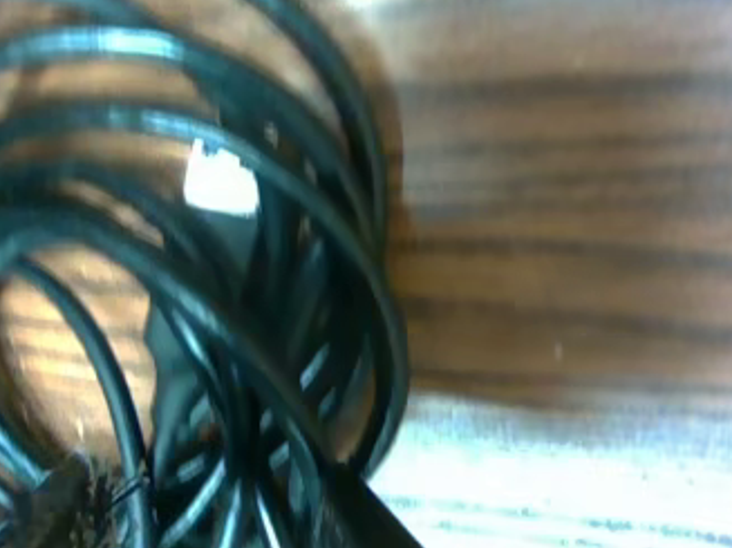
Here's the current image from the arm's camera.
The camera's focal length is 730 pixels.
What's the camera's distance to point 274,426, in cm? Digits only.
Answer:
11.3
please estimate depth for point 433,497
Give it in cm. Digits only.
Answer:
12.0
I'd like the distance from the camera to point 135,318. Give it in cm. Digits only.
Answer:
12.1
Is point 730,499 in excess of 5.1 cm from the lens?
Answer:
yes
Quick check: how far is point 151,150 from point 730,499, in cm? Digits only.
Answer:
9.5
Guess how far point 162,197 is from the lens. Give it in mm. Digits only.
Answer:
109
